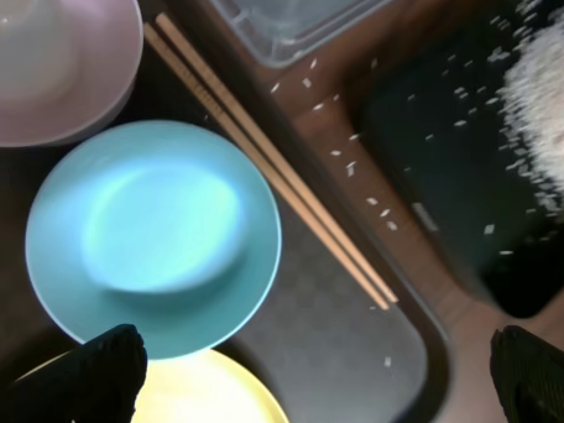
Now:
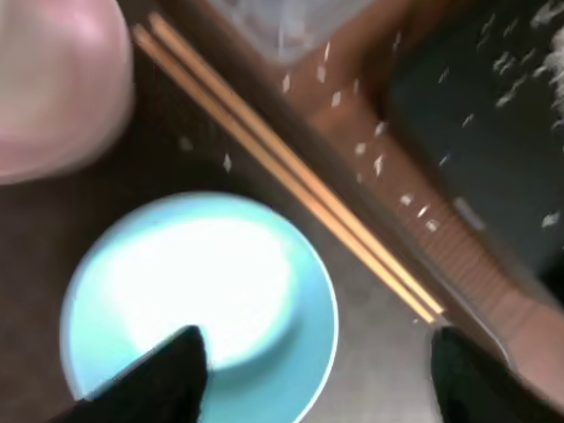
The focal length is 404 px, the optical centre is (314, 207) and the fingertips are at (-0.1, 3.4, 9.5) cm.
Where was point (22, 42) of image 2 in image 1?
[46, 21]
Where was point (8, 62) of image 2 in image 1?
[30, 37]
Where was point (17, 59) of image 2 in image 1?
[39, 36]
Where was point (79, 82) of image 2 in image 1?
[90, 66]
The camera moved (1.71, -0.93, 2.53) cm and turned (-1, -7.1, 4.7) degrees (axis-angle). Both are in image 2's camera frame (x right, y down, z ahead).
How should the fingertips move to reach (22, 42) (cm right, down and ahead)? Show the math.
Same point in image 1: (46, 21)
Lens distortion: small
With the camera's turn undone = (46, 21) rotated by (1, 7.1, -4.7) degrees = (98, 45)
Parallax in x = 98 - 22 = 76 px
Pixels from centre = 98 - 314 = -216 px
Depth = (focal length * move right - pixels from centre * move ahead) / parallax = (404 * 1.71 - (-216) * 2.53) / 76 = (690.84 - (-546.48)) / 76 = 1237.32 / 76 = 16.3 cm
Right of the camera ~ -12.0 cm
Down from the camera ~ -6.8 cm
From the fingertips = (right, down, depth) - fingertips = (-12.0, -6.8, 16.3) - (-0.1, 3.4, 9.5) = (-11.9, -10.2, 6.8) cm
Would closing now pinch that exact spot? no
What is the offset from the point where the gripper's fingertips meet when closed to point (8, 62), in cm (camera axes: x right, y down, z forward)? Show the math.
Same point in image 1: (30, 37)
Lens distortion: small
With the camera's turn undone = (30, 37) rotated by (1, 7.1, -4.7) degrees = (86, 62)
Parallax in x = 86 - 8 = 78 px
Pixels from centre = 86 - 314 = -228 px
Depth = (focal length * move right - pixels from centre * move ahead) / parallax = (404 * 1.71 - (-228) * 2.53) / 78 = (690.84 - (-576.84)) / 78 = 1267.68 / 78 = 16.3 cm
Right of the camera ~ -12.6 cm
Down from the camera ~ -5.9 cm
From the fingertips = (right, down, depth) - fingertips = (-12.6, -5.9, 16.3) - (-0.1, 3.4, 9.5) = (-12.5, -9.3, 6.8) cm
Would closing now pinch that exact spot? no
